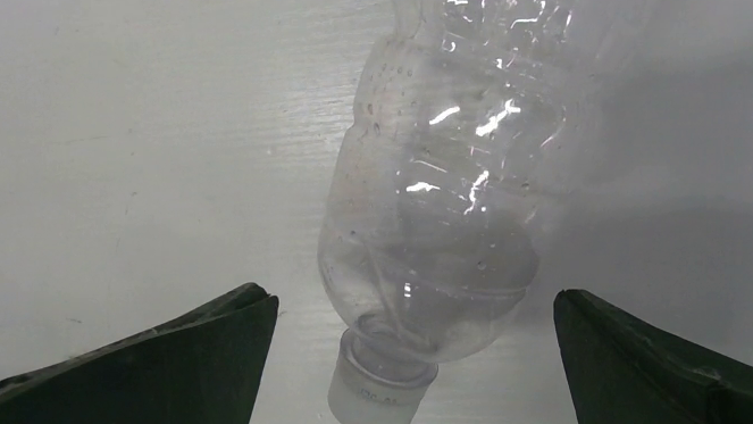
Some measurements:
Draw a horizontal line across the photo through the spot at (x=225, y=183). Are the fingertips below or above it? below
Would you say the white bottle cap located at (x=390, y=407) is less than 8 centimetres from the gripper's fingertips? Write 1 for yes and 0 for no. 1
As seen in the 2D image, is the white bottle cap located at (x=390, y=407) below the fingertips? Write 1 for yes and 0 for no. 1
